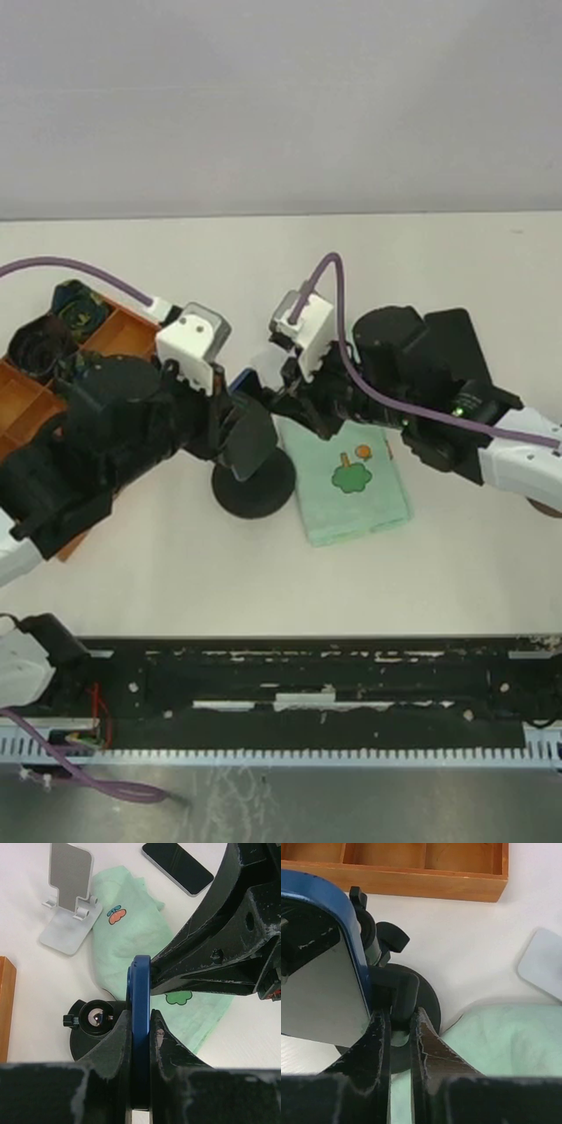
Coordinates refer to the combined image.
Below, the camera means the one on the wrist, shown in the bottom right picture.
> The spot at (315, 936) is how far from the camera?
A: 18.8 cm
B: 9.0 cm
B
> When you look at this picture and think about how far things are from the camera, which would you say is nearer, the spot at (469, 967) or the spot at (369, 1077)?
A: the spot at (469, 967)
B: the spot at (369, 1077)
B
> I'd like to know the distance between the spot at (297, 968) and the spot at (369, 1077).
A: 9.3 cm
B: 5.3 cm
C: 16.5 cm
B
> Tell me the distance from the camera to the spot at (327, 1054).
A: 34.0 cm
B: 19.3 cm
A
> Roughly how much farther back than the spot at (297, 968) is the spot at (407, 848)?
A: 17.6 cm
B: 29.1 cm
B
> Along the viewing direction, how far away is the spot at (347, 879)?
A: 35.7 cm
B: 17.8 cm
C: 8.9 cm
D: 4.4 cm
A
